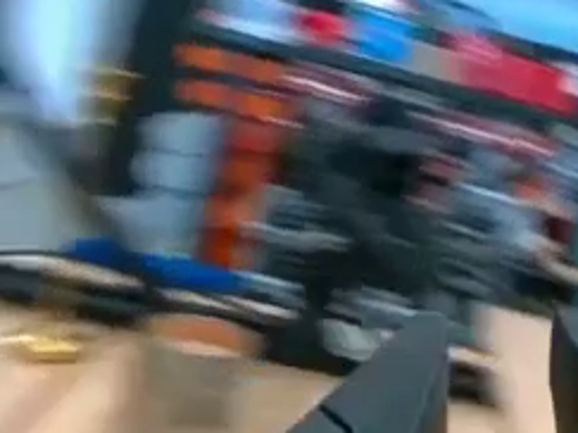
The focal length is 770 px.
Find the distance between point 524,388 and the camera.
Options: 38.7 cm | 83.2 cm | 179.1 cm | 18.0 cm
38.7 cm

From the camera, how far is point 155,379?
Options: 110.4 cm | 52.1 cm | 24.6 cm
52.1 cm

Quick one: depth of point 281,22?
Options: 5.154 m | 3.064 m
3.064 m

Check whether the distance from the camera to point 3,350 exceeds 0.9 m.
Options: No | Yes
No

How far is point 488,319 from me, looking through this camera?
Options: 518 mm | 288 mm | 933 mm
518 mm

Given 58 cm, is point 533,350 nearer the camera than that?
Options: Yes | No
Yes

